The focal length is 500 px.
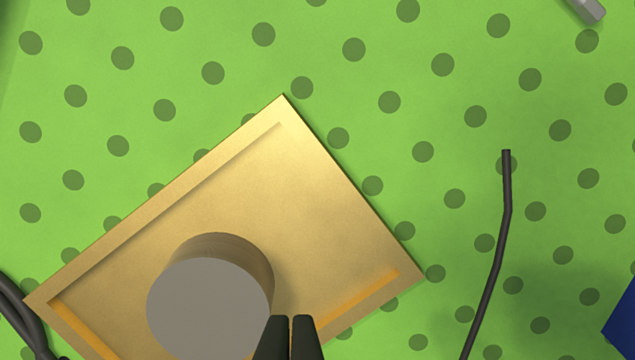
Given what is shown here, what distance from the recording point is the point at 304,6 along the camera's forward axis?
209 mm

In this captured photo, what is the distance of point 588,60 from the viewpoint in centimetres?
21.5

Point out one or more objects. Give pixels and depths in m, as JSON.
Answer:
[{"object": "tray", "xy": [252, 202], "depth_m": 0.230}, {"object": "cylinder", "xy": [212, 298], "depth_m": 0.213}]

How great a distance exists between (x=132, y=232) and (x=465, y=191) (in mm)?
152

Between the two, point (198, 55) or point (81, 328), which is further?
point (81, 328)

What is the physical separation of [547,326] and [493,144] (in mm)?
100

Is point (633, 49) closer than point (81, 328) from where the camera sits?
Yes

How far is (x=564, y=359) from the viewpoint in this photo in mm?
257

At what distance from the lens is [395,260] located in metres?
0.23

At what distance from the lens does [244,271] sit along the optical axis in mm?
209

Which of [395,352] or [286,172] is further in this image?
[395,352]

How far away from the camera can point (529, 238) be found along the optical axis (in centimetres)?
23.8

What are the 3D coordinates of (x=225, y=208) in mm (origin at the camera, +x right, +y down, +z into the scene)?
(-42, 13, 230)

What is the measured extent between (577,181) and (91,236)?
8.95 inches

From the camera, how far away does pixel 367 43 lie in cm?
21.3

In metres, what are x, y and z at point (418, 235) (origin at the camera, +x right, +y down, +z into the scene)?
(0.048, 0.026, 0.238)

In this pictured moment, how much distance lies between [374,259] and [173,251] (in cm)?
9.5

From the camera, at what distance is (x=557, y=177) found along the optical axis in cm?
23.0
